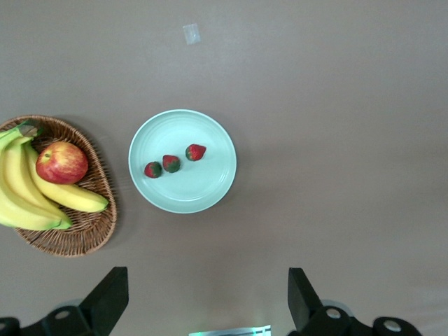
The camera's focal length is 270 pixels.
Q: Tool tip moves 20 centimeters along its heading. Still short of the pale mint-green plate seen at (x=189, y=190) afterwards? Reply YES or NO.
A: YES
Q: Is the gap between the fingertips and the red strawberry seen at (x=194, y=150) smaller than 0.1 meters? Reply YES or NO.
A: NO
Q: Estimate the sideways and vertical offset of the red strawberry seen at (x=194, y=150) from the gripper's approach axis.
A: Move 4.6 centimeters to the left and 7.0 centimeters up.
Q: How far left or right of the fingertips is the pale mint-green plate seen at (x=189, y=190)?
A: Estimate: 6.2 centimeters to the left.
